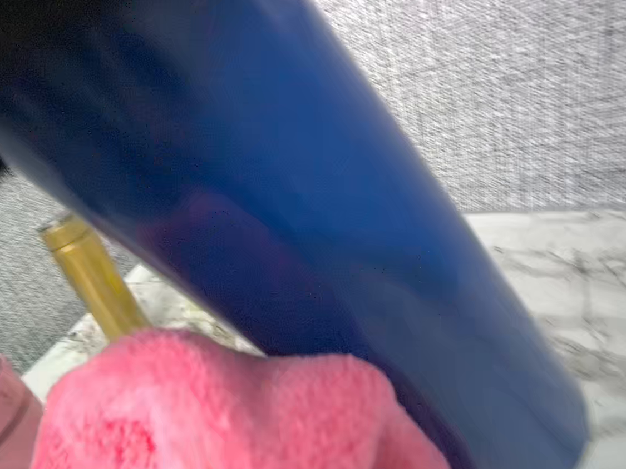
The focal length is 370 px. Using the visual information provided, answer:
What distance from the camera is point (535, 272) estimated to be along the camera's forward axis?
47.8cm

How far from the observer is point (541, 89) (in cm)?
50.6

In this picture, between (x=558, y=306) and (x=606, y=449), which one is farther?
(x=558, y=306)

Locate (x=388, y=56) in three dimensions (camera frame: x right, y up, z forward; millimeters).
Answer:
(97, 229, 549)

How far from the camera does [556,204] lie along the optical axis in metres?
0.56

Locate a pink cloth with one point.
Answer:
[229,457]

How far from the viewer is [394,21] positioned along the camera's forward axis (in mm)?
523

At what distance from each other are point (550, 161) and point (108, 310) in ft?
1.95

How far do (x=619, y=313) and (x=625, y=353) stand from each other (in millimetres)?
46

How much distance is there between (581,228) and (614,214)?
0.04m

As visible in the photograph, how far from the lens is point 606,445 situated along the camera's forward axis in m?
0.33

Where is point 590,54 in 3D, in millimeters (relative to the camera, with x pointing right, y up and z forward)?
(285, 180, 474)

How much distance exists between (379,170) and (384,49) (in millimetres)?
524

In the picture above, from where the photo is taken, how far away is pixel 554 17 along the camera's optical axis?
1.535 feet

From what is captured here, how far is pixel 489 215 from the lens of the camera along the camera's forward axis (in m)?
0.58

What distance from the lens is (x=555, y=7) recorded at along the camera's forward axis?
0.46 m

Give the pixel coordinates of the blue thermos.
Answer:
[286,198]

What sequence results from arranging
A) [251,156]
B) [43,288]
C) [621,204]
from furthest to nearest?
[43,288]
[621,204]
[251,156]

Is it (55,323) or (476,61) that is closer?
(476,61)
